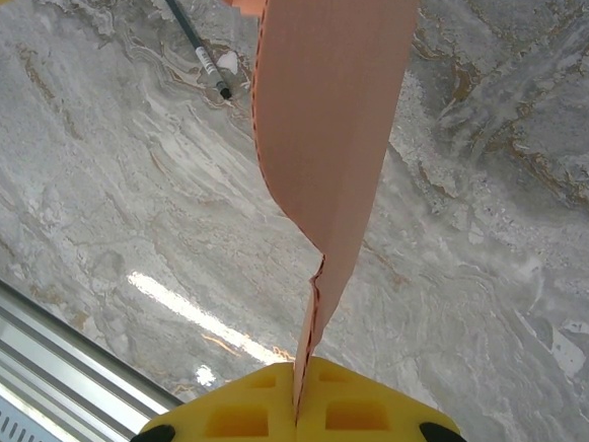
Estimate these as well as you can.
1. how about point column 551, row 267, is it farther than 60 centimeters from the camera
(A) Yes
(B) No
(B) No
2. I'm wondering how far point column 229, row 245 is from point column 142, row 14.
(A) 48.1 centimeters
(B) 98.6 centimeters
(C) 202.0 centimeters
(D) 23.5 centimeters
(D) 23.5 centimeters
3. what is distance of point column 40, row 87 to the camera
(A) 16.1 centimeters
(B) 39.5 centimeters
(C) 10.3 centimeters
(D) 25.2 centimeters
(B) 39.5 centimeters
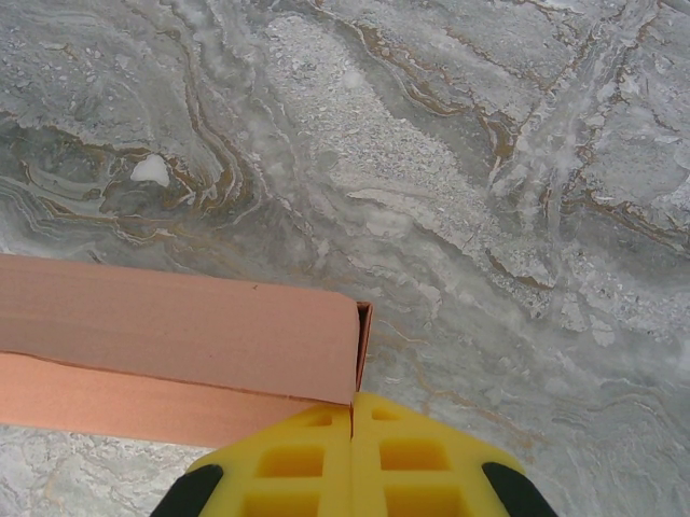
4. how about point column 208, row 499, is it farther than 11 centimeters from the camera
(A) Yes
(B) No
(B) No
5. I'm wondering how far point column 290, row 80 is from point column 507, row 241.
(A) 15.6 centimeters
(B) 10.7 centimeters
(A) 15.6 centimeters
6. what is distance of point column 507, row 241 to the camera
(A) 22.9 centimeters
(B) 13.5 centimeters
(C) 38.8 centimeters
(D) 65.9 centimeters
(A) 22.9 centimeters
